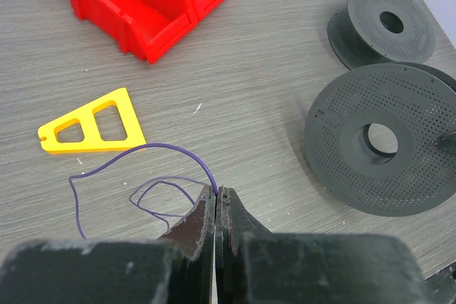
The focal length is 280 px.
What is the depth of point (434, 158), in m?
0.316
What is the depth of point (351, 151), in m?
0.379
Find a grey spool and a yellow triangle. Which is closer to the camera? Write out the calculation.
Grey spool: pixel (380, 30), depth: about 52.3 cm
Yellow triangle: pixel (80, 116), depth: about 37.9 cm
Compare the depths: 37.9 < 52.3
Closer to the camera: yellow triangle
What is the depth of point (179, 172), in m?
0.404
